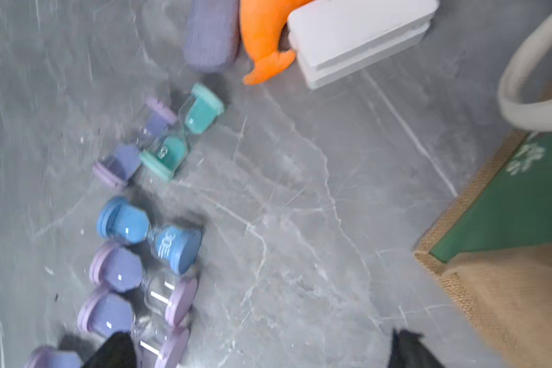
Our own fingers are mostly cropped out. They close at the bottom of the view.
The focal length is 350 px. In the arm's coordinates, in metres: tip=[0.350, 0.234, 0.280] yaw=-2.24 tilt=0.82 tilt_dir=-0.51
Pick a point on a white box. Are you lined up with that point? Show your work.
White box: at (358, 14)
Going straight down, the gripper lands at: (295, 309)
Error right in the image ≈ 0.076 m
Error up in the image ≈ 0.260 m
Image right, in the arm's axes = (cos(yaw), sin(yaw)) = (cos(-2.24), sin(-2.24)) = (-0.620, -0.784)
Image up, in the arm's axes = (-sin(yaw), cos(yaw)) = (0.784, -0.620)
Move = error right × image right + error up × image up = 0.076 × (-0.620, -0.784) + 0.260 × (0.784, -0.620) = (0.157, -0.221) m
Target = tip + move = (0.350, 0.234) + (0.157, -0.221) = (0.507, 0.013) m
Length of the move = √(0.157² + (-0.221)²) = 0.271 m
Lined up (within 0.02 m)? 0.271 ≥ 0.02, so no
